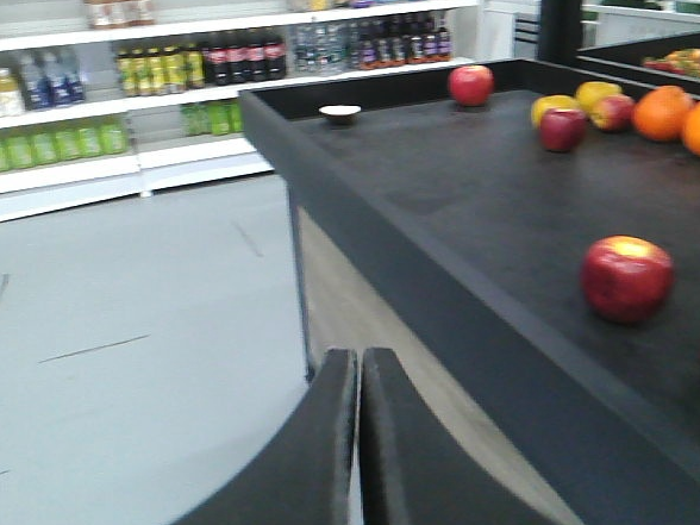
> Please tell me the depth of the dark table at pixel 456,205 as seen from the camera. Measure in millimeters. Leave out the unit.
856
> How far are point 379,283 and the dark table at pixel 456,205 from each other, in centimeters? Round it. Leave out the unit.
21
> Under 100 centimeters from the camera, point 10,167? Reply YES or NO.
NO
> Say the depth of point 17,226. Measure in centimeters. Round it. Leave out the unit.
261
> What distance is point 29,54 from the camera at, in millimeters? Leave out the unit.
2627
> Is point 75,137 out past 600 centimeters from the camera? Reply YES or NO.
NO
